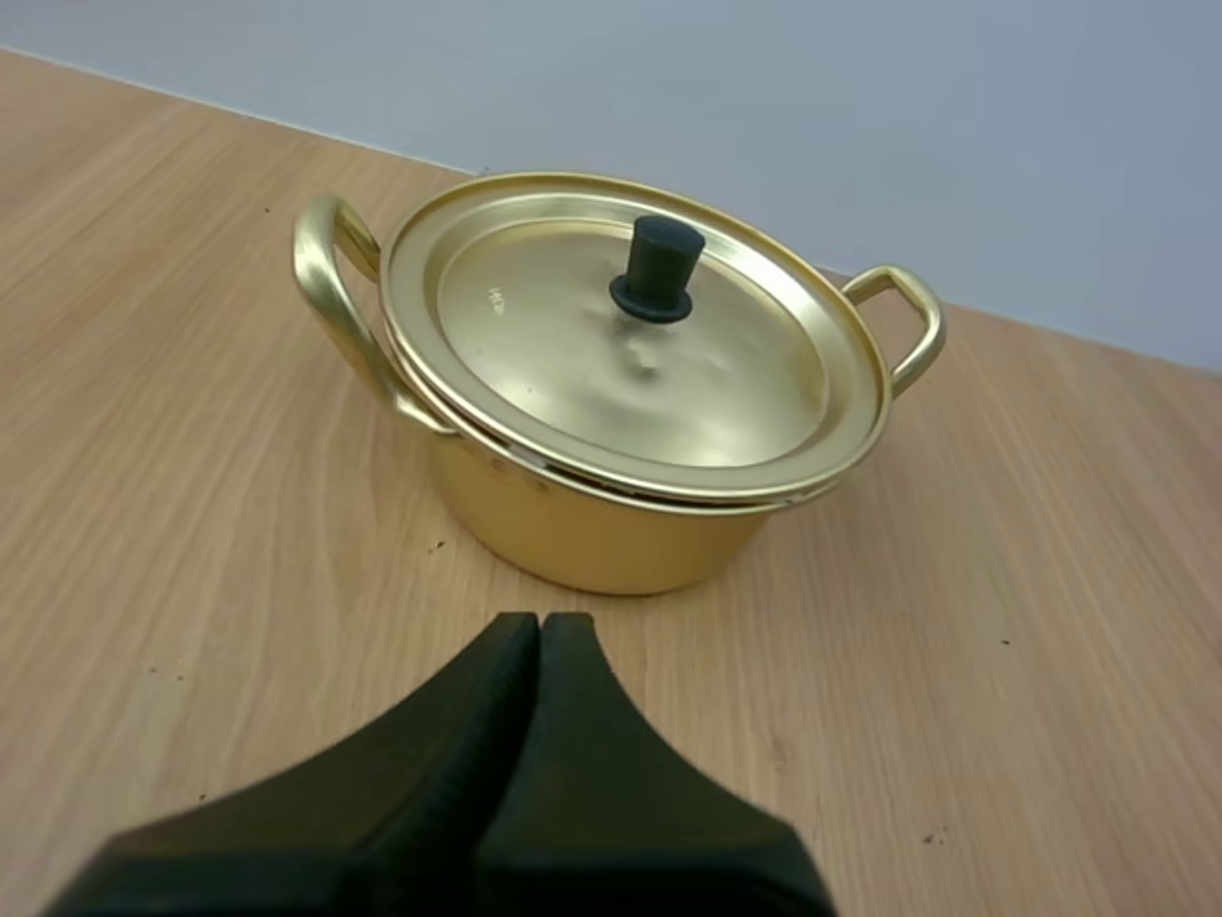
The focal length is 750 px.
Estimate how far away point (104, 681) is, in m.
0.186
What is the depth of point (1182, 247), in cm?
45.4
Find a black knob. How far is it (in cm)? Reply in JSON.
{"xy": [663, 256], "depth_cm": 22.1}
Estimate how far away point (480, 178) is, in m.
0.262
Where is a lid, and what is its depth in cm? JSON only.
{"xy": [608, 323], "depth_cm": 22.4}
